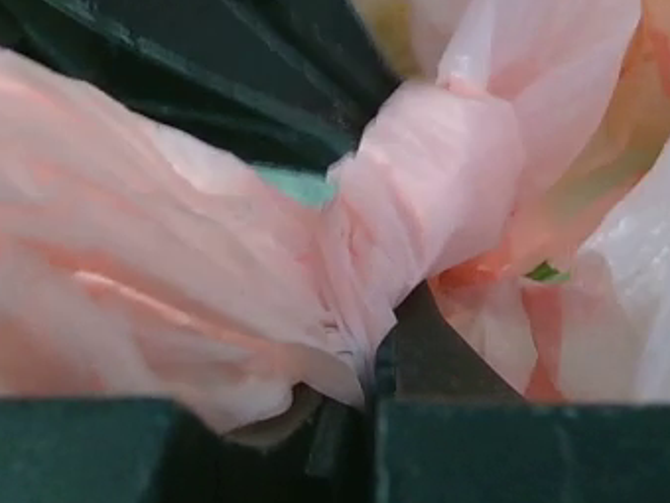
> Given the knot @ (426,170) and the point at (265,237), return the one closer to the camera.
the point at (265,237)
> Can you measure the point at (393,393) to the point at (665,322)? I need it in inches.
3 inches
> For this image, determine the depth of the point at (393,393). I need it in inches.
3 inches
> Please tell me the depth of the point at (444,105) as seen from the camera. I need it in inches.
5 inches
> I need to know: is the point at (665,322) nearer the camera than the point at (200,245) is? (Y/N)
N
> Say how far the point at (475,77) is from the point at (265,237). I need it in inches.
2 inches
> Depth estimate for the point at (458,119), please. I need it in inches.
5 inches
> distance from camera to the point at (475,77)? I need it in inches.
5 inches
